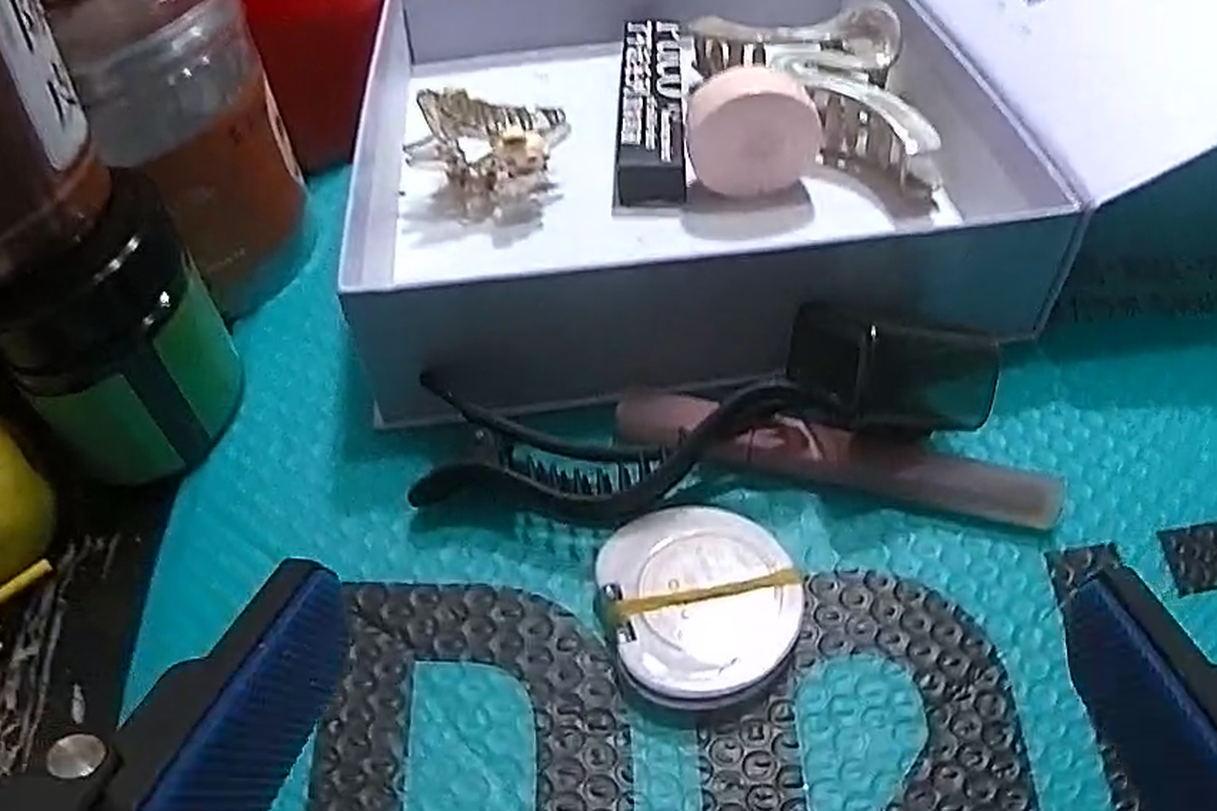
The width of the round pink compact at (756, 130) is 5.0 centimetres.
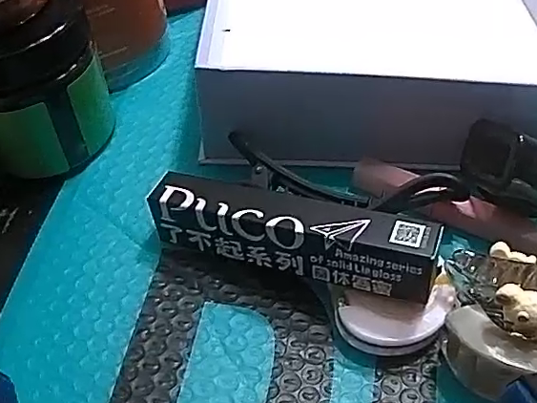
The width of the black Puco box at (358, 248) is 3.0 centimetres.
